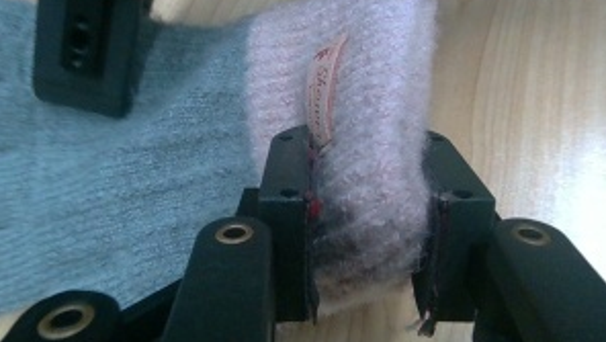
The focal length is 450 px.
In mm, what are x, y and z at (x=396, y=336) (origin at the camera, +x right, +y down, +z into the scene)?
(27, 47, 128)

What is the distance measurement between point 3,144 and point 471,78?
15.6 centimetres

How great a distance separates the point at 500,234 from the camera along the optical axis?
0.072 meters

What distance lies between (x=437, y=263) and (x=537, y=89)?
102mm

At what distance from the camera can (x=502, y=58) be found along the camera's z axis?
15.9 centimetres

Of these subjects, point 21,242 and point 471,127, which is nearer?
point 21,242

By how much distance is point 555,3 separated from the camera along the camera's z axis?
16.3 centimetres

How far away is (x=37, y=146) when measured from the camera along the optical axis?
0.137 meters

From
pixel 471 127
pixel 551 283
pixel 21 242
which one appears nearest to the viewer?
pixel 551 283

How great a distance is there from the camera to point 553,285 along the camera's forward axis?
0.060 meters

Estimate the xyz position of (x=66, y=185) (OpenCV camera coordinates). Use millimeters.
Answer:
(-68, 4, 130)

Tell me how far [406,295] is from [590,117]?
8.4 cm

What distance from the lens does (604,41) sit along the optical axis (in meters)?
0.151

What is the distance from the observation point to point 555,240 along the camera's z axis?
0.070m

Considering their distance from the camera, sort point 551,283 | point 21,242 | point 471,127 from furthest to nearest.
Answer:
point 471,127 → point 21,242 → point 551,283

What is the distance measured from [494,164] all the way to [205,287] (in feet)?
0.369

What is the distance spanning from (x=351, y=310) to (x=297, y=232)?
0.068 meters

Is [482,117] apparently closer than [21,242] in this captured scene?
No

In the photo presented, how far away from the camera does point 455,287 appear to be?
3.17 inches

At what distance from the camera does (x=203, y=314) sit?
57 millimetres

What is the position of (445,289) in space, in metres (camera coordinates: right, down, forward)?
(0.026, 0.021, 0.081)

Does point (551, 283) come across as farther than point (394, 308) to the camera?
No

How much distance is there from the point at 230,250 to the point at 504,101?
0.121m
